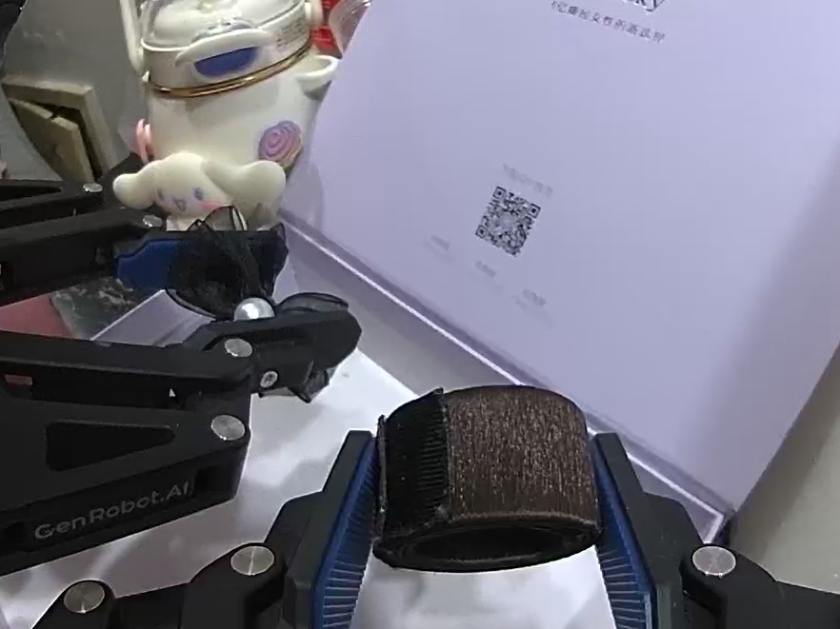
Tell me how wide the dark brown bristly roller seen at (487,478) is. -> 3.7 cm.
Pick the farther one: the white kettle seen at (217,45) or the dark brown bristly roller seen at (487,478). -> The white kettle.
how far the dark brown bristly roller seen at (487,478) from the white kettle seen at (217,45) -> 19.3 cm.
